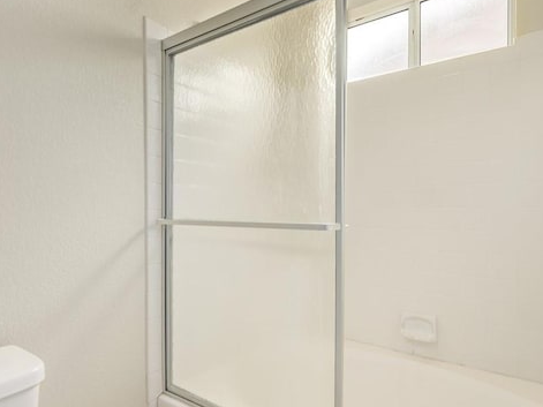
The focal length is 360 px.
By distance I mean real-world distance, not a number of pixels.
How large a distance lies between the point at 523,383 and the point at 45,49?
2.32 metres

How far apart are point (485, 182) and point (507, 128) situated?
27 cm

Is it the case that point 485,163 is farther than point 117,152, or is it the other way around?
point 485,163

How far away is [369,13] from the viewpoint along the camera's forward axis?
2.25 meters

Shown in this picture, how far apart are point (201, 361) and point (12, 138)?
3.31 feet

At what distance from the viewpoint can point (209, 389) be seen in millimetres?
1322

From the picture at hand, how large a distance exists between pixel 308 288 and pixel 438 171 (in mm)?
1125

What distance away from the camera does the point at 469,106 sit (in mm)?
1850

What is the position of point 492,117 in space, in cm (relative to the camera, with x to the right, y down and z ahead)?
(107, -42, 180)

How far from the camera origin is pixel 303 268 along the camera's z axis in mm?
1285

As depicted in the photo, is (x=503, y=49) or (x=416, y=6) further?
(x=416, y=6)

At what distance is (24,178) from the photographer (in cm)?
95

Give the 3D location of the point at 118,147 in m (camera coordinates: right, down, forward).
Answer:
(-0.53, -0.19, 1.20)

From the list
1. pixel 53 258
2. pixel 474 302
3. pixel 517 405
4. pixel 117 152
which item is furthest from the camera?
pixel 474 302

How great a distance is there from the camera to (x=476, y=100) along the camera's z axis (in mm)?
1835

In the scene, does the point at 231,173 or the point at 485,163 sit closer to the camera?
the point at 231,173

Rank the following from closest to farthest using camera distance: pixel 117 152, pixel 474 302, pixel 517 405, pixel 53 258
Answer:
pixel 53 258
pixel 117 152
pixel 517 405
pixel 474 302

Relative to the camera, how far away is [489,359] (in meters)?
1.79

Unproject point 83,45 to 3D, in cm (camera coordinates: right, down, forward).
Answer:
(-59, -50, 110)

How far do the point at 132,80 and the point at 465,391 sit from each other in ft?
6.44

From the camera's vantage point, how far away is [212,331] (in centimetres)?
142

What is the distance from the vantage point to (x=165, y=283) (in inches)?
53.4

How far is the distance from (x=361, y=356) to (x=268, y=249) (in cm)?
104
